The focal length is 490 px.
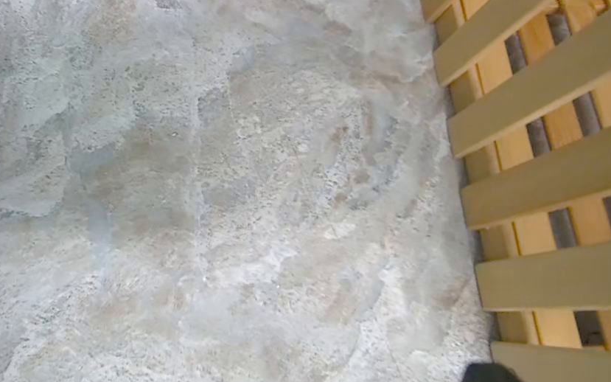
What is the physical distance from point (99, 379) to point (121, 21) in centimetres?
17.0

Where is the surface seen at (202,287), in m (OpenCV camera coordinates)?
(-0.051, 0.043, 0.245)

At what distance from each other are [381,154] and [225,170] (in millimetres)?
86

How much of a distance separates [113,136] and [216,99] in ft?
0.191

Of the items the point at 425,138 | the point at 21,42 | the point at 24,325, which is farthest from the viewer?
the point at 425,138

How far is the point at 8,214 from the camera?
0.225 m

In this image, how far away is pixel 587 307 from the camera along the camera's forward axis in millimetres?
215

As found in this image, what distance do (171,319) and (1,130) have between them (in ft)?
0.405

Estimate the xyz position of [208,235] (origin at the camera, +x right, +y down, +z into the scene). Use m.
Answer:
(-0.050, 0.020, 0.250)

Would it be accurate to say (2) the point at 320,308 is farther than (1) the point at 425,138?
No

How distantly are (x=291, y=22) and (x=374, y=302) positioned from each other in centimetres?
14.9

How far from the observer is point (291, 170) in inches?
10.51

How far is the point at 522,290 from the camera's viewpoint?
0.248 metres

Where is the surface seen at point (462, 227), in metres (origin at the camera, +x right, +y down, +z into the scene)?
(0.079, 0.015, 0.285)

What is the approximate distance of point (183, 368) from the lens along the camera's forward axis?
23.6cm

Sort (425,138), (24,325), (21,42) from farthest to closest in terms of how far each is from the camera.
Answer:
(425,138) > (21,42) > (24,325)

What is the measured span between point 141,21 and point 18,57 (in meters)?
0.069

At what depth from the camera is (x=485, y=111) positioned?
0.266 m

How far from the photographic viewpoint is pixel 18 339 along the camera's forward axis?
0.718 ft

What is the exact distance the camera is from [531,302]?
243 mm

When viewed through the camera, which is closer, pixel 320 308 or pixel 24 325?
pixel 24 325

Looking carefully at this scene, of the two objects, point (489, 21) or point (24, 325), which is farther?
point (489, 21)

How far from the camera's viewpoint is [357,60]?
11.41 inches
